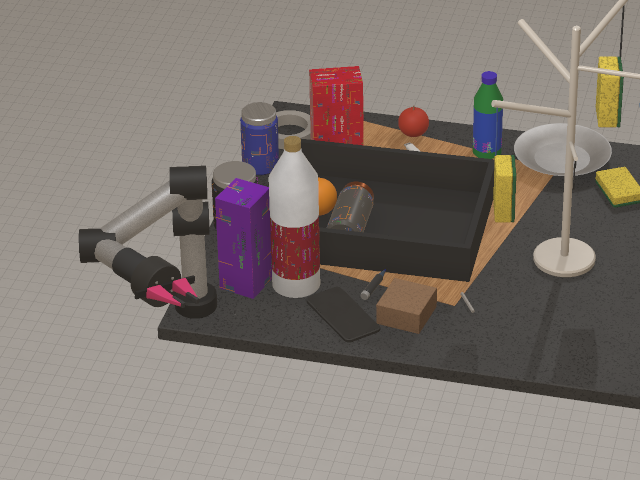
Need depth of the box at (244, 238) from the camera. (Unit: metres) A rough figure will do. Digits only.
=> 4.2
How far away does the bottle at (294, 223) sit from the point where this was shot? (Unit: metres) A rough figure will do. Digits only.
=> 4.1
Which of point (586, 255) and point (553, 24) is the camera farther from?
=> point (553, 24)
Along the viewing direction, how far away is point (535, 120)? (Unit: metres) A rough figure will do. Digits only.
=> 6.2
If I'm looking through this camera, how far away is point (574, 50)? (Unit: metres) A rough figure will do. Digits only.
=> 4.1
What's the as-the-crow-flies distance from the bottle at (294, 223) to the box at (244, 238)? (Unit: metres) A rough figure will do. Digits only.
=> 0.1
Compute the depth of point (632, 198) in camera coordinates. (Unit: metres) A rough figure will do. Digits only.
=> 4.5
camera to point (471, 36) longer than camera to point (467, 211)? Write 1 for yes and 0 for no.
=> 1
